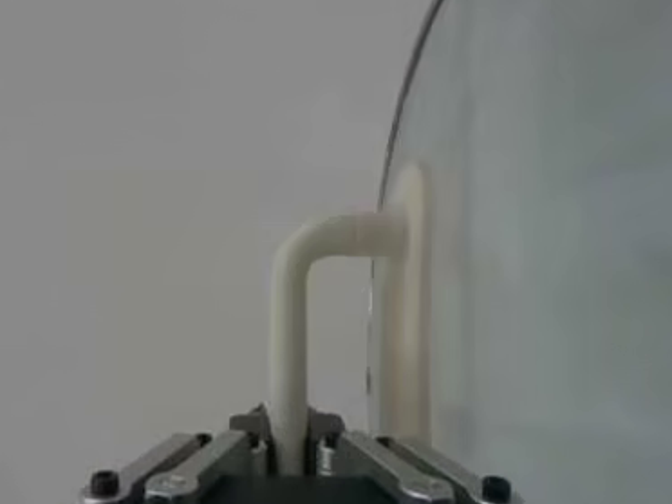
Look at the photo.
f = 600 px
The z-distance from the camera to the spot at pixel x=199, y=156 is 565 mm.
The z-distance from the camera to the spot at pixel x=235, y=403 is 557 mm.
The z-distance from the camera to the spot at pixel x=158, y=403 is 548 mm.
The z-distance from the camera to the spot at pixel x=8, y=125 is 542 mm.
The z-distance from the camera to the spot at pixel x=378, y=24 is 596 mm.
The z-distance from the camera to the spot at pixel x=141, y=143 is 558 mm.
